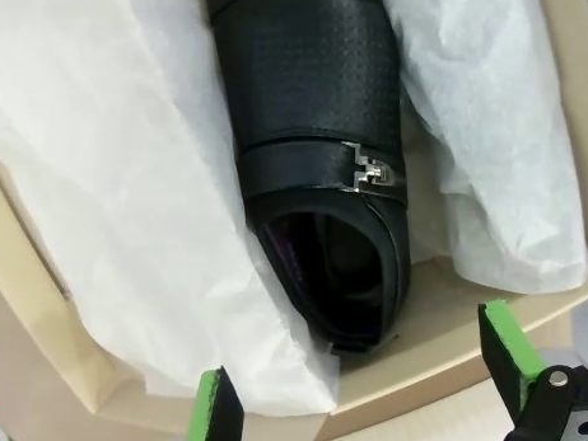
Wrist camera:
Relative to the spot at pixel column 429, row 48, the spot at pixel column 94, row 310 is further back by 96 mm.
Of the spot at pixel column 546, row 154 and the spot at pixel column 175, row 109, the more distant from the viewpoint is the spot at pixel column 546, row 154.
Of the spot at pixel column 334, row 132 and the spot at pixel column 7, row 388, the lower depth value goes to the spot at pixel column 334, row 132.
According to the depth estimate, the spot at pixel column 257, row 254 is 222 mm from the camera.
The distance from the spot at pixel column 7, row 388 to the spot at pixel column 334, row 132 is 420 mm.
